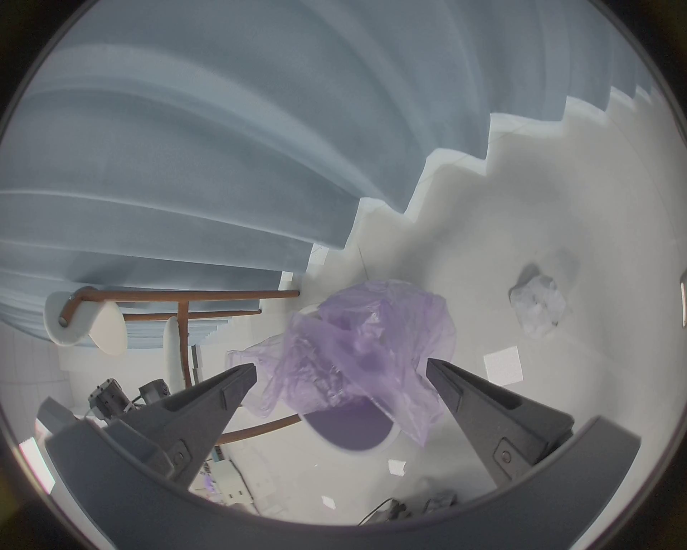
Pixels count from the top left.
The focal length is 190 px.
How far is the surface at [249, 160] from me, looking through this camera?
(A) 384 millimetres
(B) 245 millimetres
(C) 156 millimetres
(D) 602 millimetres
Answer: B
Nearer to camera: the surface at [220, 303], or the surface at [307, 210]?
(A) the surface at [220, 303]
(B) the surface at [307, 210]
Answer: B
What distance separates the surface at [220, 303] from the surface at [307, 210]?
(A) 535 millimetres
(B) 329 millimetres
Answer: A
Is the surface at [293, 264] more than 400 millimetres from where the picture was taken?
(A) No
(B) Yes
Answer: B
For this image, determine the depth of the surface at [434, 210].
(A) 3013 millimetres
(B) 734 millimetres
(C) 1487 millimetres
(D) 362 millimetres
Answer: D
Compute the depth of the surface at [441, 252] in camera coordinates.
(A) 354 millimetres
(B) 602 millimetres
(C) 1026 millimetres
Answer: A
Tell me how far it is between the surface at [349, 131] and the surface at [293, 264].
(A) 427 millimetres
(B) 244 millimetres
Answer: A
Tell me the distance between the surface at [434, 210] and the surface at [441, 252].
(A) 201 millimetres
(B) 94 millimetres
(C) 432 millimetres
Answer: B
